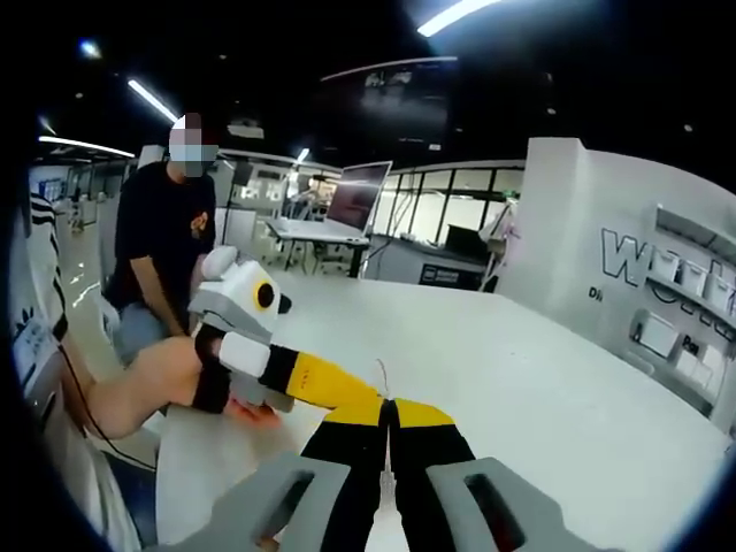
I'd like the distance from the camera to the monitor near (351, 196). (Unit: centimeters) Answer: 78.1 cm
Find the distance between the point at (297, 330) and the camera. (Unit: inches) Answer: 15.4 in
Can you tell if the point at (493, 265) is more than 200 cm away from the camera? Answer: Yes
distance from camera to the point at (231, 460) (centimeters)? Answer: 13.7 cm
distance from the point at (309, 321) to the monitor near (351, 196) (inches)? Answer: 20.0 in
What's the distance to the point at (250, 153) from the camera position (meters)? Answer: 4.084 m
